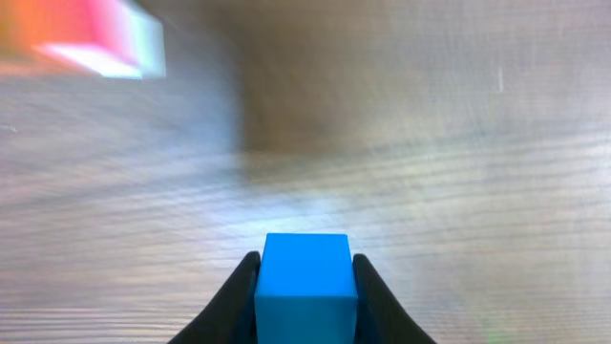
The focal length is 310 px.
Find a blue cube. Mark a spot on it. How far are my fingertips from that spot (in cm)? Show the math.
Where the fingertips would meet: at (305, 271), depth ≈ 9.9 cm
Blue cube: at (306, 297), depth ≈ 7.8 cm
Ahead = object depth - fingertip depth = 7.8 - 9.9 = -2.1 cm
Right of the fingertips ≈ 0.0 cm
Down from the fingertips ≈ 0.0 cm
Total distance = √(ahead² + right² + down²) = √((-2.1)² + 0.0² + 0.0²) = 2.1 cm
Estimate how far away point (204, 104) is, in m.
0.16
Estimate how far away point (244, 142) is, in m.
0.17
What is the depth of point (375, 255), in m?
0.19
